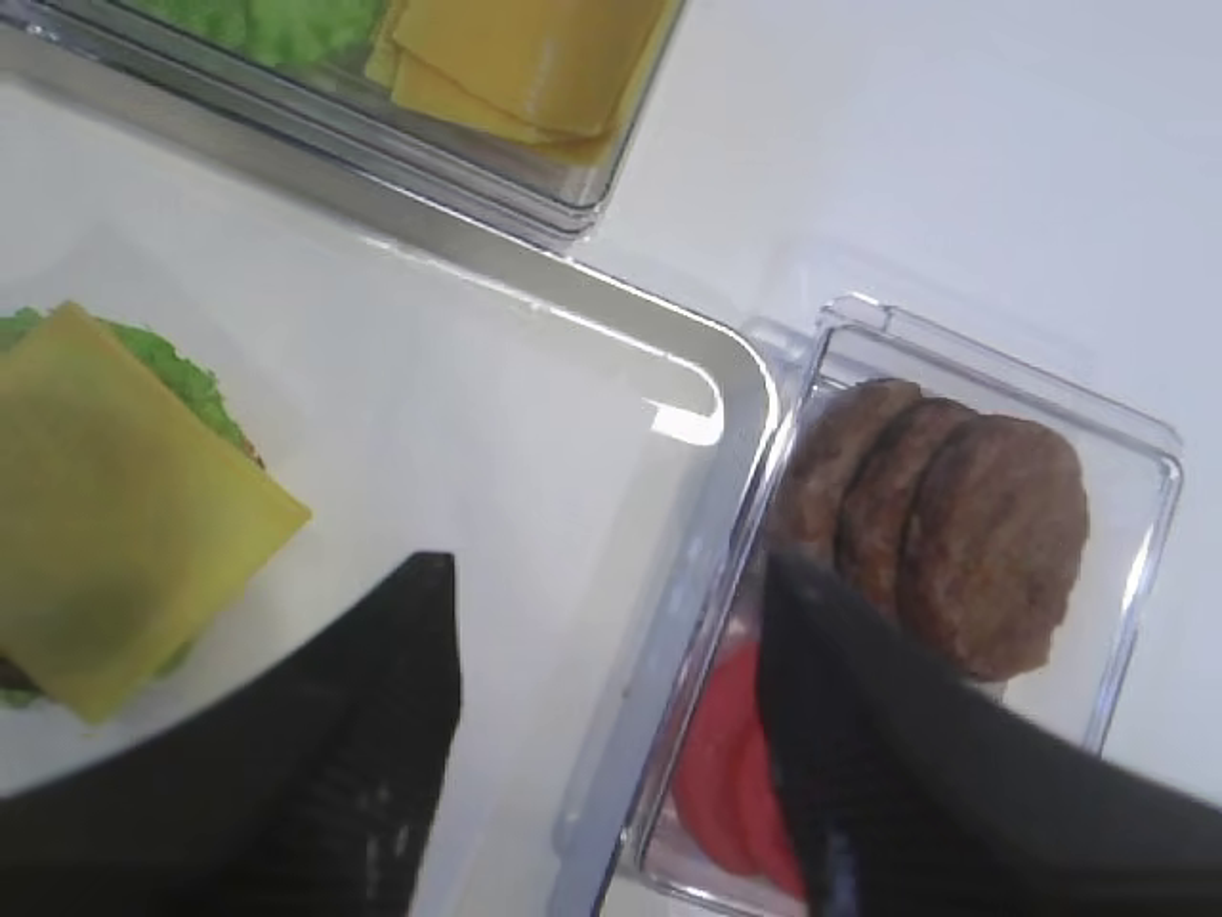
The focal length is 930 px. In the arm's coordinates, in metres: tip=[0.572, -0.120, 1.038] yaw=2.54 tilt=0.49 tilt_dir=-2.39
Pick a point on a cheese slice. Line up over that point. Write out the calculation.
Cheese slice: pixel (138, 524)
Going straight down, the gripper lands at: (541, 580)
Error right in the image ≈ -0.115 m
Error up in the image ≈ 0.019 m
Image right, in the arm's axes = (cos(yaw), sin(yaw)) = (cos(2.54), sin(2.54)) = (-0.824, 0.566)
Image up, in the arm's axes = (-sin(yaw), cos(yaw)) = (-0.566, -0.824)
Move = error right × image right + error up × image up = -0.115 × (-0.824, 0.566) + 0.019 × (-0.566, -0.824) = (0.084, -0.081) m
Target = tip + move = (0.572, -0.120) + (0.084, -0.081) = (0.656, -0.201) m
Distance to move = √(0.084² + (-0.081)²) = 0.117 m
Lined up already (within 0.02 m)? 0.117 ≥ 0.02, so no
